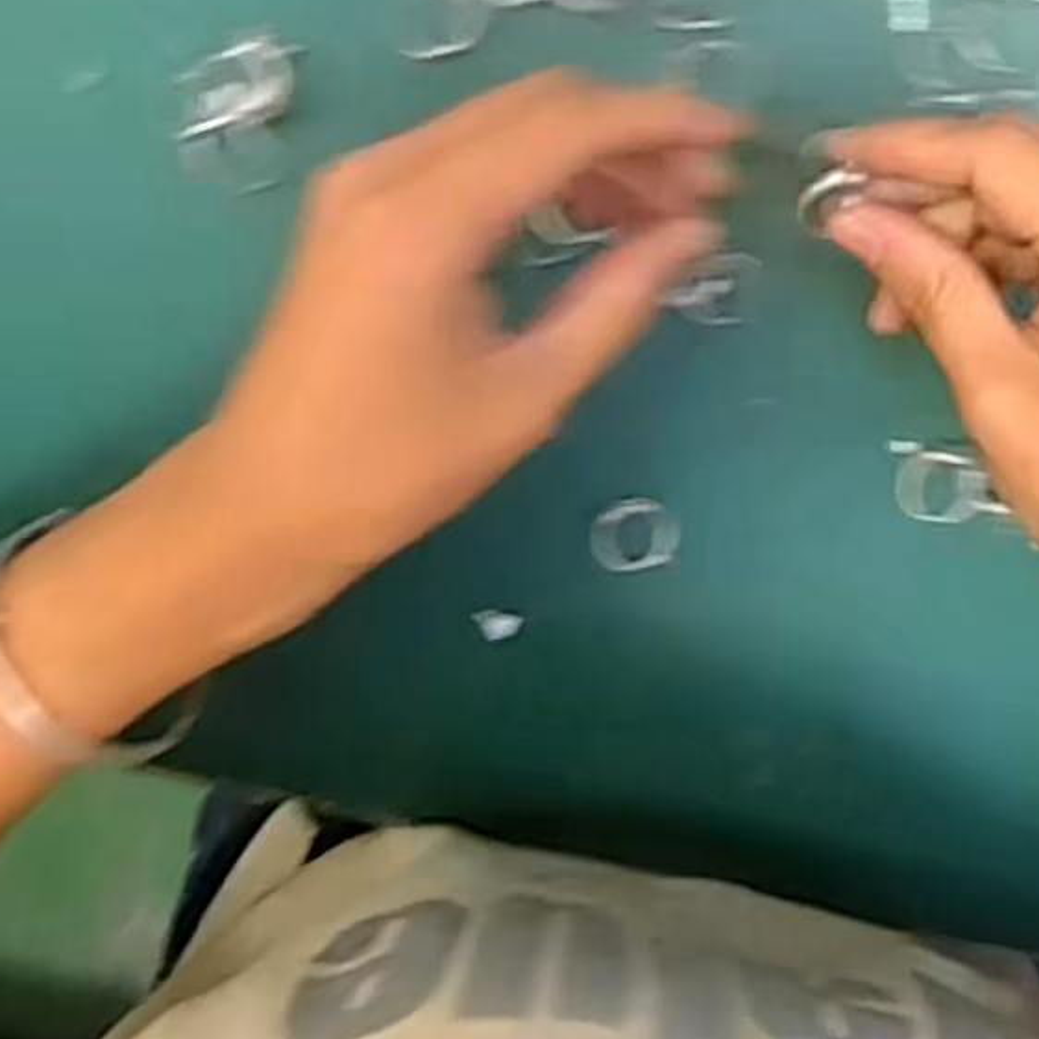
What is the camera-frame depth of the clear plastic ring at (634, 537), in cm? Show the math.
Edges: (588, 537), (681, 537)
Physical size across the view: about 2.6 cm
Apparent size = 681 - 588 = 93 px
Focal length: about 1320 px
Distance from the camera = focal length * physical size / apparent size = 1320 * 2.6 / 93 = 36.9 cm
